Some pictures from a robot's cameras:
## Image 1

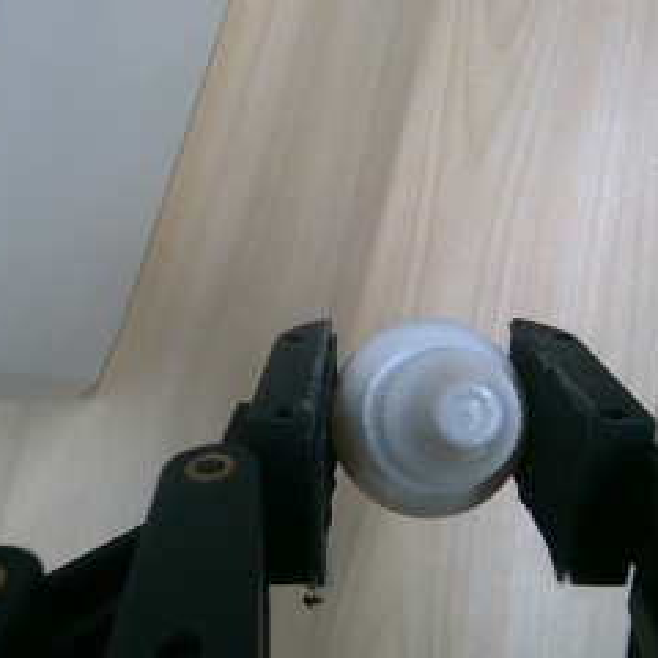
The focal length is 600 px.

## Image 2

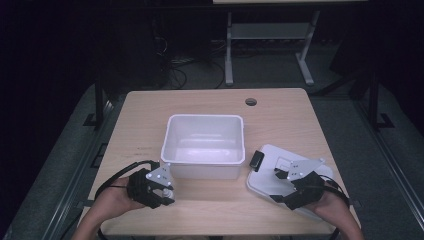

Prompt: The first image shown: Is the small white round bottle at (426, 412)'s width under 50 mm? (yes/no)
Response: Yes

